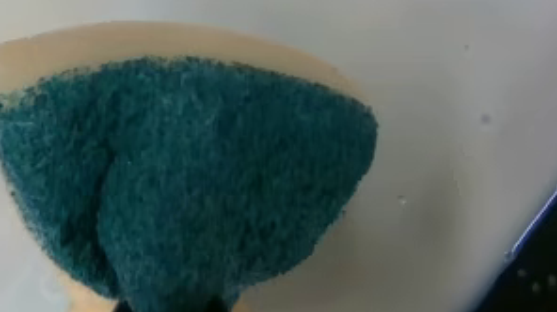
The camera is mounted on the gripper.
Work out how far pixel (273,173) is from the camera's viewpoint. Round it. 4 inches
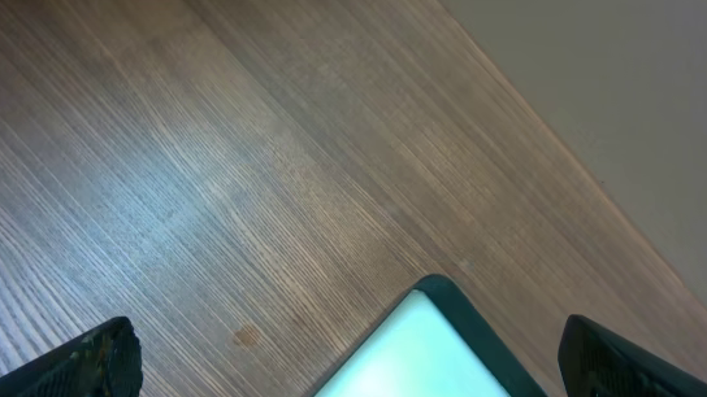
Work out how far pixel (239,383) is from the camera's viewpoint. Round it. 12 inches
